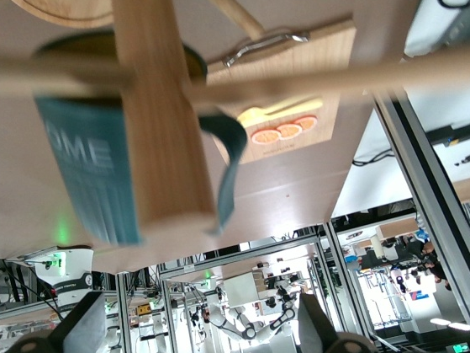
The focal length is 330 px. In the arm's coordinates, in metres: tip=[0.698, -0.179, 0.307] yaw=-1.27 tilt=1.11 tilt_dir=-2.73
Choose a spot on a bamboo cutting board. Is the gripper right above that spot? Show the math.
Bamboo cutting board: at (329, 49)
Spot straight below the gripper: above the picture
Gap right in the picture ≈ 0.231 m
Gap up in the picture ≈ -0.170 m
Picture right, in the arm's axes = (cos(yaw), sin(yaw)) = (cos(-1.27), sin(-1.27)) = (0.296, -0.955)
Picture up, in the arm's axes = (-sin(yaw), cos(yaw)) = (0.955, 0.296)
Move = gap right × picture right + gap up × picture up = 0.231 × (0.296, -0.955) + (-0.170) × (0.955, 0.296) = (-0.094, -0.271) m
New position = tip + move = (0.698, -0.179) + (-0.094, -0.271) = (0.604, -0.450) m
Length of the move = √((-0.094)² + (-0.271)²) = 0.287 m
Lined up (within 0.02 m)? 0.287 ≥ 0.02, so no
